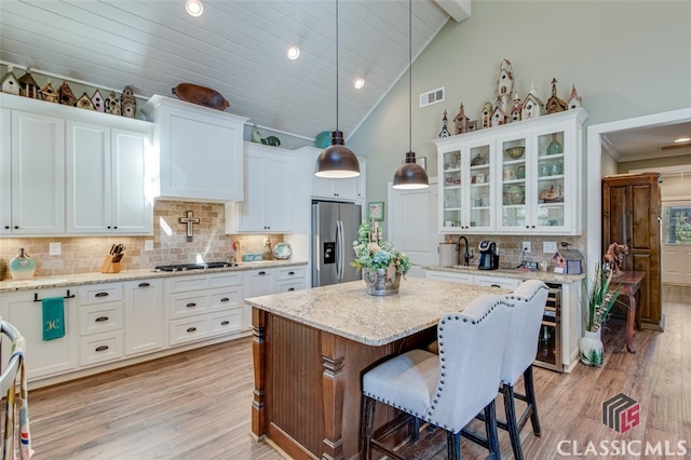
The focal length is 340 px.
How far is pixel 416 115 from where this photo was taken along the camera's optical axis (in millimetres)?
5035

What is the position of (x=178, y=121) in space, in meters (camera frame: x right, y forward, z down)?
(-1.81, 3.72, -1.17)

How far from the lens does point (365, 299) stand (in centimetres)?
226

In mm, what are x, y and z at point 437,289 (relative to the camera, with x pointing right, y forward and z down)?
(701, 2609, 455)

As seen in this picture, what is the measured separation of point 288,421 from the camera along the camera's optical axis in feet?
6.75

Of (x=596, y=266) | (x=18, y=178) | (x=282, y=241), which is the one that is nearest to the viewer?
(x=18, y=178)

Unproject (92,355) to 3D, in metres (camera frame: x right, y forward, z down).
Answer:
(-2.31, 3.13, 1.15)

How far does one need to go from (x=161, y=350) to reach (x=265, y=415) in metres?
1.95

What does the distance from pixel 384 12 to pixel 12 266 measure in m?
4.72

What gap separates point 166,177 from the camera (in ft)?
12.0

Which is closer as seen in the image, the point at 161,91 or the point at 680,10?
the point at 680,10

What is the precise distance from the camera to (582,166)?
11.7 feet

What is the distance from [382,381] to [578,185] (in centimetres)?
295

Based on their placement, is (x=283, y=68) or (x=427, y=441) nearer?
(x=427, y=441)

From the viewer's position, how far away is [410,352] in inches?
80.7

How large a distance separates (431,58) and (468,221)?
8.03 feet

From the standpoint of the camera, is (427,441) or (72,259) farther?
(72,259)

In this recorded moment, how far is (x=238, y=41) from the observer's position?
379 cm

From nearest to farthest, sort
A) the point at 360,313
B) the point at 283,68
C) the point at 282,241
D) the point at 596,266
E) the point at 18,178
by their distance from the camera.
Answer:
the point at 360,313 → the point at 18,178 → the point at 596,266 → the point at 283,68 → the point at 282,241

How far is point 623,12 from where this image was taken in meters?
3.32

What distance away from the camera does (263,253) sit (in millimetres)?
4941

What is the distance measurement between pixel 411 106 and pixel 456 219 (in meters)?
1.92

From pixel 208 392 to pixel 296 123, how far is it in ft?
12.5
